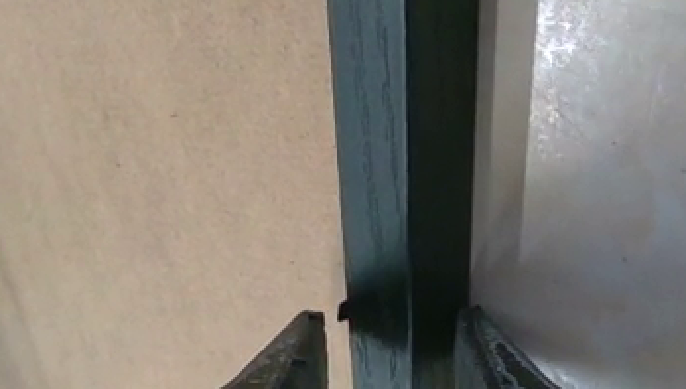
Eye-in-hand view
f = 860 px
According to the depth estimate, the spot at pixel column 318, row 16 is 5 inches from the camera.
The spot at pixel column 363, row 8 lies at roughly 5 inches from the camera.
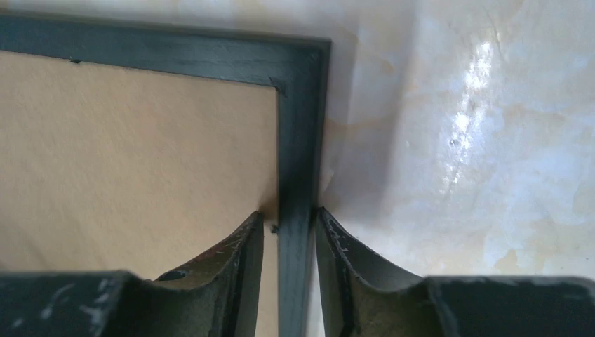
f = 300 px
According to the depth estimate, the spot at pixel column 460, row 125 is 4 inches from the camera.
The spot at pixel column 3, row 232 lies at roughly 10 inches from the camera.
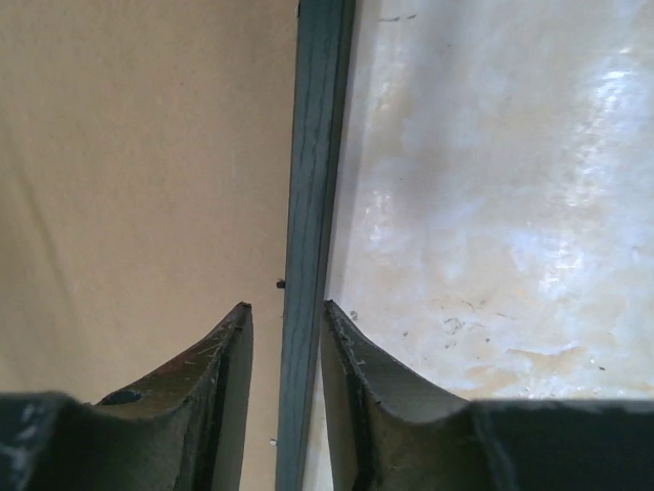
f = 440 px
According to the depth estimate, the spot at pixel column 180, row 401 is 3 inches from the camera.
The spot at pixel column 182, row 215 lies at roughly 9 inches from the camera.
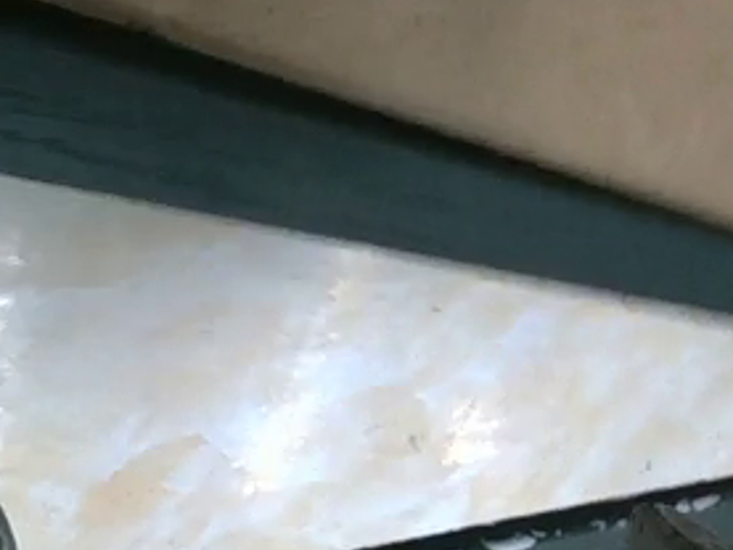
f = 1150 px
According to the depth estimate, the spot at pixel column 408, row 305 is 7 inches from the camera.
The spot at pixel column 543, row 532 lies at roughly 10 inches from the camera.
